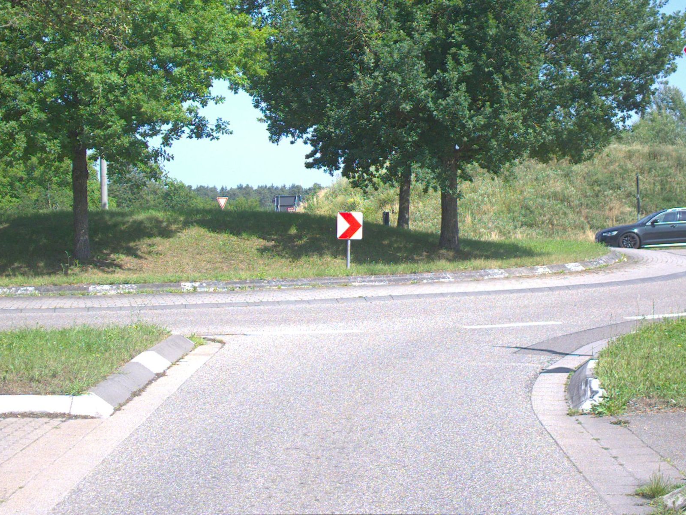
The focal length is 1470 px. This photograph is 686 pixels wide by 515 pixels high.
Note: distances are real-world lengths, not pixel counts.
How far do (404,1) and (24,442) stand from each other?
20514 millimetres

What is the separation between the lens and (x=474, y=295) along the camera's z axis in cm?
2470

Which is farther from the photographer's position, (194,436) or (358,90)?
(358,90)

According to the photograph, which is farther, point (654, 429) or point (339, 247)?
point (339, 247)

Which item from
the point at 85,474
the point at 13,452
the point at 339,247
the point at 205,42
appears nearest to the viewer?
the point at 85,474

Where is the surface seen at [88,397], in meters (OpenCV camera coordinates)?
(-1.99, 1.09, 11.54)

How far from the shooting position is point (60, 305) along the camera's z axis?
22696 mm

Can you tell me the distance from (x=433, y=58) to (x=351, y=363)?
1487 cm

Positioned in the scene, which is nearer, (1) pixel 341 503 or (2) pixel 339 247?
(1) pixel 341 503

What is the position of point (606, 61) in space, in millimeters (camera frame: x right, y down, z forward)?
(5267, -3896, 29415)

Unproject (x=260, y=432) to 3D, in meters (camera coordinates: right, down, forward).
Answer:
(-0.61, 1.29, 10.86)

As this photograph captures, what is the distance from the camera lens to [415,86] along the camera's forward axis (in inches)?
1097

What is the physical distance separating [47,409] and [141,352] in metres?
3.39

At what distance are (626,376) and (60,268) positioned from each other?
54.8ft

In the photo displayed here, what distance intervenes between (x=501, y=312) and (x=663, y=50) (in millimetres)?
10005

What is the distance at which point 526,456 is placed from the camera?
9.78 m

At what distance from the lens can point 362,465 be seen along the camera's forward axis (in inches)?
372

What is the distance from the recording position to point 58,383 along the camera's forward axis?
12204 millimetres

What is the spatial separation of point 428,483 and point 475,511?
2.53ft

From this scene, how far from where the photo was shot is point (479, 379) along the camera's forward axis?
46.2 ft

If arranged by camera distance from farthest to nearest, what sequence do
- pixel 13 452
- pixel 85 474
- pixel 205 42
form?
pixel 205 42 > pixel 13 452 > pixel 85 474

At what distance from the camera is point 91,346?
14811 mm

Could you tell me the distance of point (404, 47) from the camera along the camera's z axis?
1130 inches
